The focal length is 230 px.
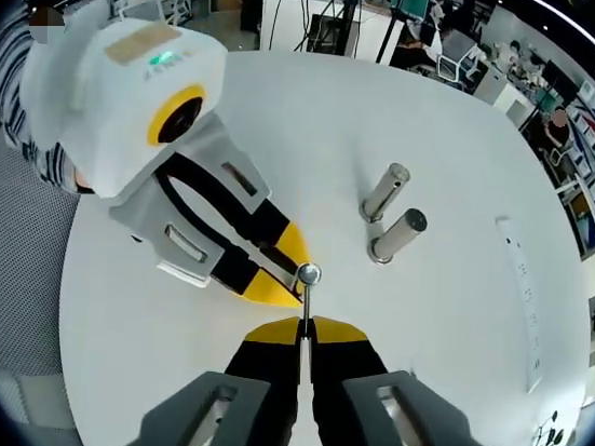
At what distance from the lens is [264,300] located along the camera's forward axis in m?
0.126

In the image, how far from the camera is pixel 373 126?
0.288 metres

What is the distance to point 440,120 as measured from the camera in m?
0.343

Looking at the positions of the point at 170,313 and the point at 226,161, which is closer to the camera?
the point at 226,161

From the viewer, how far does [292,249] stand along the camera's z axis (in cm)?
14.2

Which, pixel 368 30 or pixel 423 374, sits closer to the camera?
pixel 423 374

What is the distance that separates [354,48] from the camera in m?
1.431

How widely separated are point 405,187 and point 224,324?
0.764ft

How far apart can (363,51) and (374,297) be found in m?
2.007

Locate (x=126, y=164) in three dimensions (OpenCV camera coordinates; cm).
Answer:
(-6.0, -2.0, 6.2)

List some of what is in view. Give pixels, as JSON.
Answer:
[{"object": "thin cotter pin", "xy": [307, 302]}]

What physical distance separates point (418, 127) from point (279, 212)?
1.005ft

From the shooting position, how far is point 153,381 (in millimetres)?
120

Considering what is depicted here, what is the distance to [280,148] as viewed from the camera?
243 millimetres

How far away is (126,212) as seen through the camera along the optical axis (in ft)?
0.288

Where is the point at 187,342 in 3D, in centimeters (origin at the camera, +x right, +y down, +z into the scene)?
(-8.4, 9.3, 14.3)

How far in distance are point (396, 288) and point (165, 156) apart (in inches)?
7.91

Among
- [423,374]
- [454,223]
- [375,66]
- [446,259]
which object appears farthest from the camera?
[375,66]
